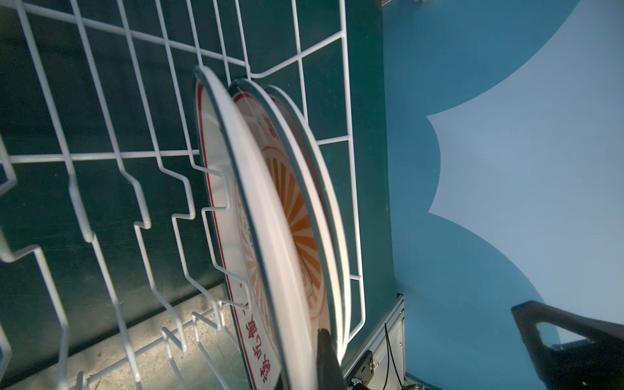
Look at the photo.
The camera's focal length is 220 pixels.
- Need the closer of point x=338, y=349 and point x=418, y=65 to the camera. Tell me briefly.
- Point x=338, y=349 is closest.
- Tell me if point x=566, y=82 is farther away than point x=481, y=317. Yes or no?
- No
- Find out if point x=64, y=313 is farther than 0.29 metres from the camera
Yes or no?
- No
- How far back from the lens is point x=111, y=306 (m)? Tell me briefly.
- Roughly 0.175 metres from the viewpoint.
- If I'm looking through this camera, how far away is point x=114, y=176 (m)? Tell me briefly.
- It's 0.167 metres away.
